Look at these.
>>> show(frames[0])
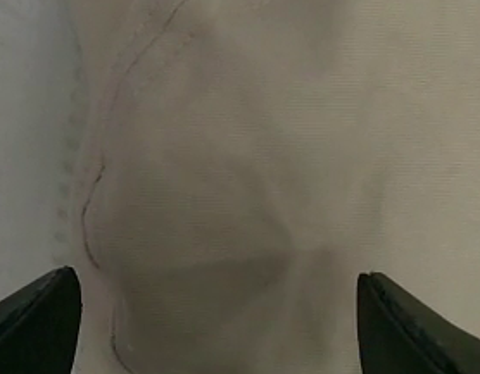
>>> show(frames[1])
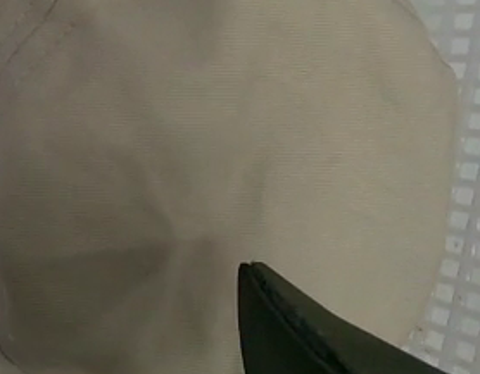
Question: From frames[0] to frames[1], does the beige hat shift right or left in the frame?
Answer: left

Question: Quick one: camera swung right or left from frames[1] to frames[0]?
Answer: left

